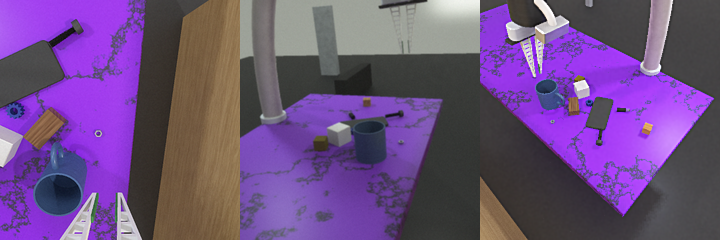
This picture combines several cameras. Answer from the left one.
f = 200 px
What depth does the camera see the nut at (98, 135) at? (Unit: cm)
roughly 39.0 cm
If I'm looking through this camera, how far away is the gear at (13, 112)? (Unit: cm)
roughly 36.5 cm
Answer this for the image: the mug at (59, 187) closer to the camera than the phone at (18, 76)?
no
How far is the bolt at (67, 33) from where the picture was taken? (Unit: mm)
roughly 331 mm
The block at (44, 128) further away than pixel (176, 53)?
no
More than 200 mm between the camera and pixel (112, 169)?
yes
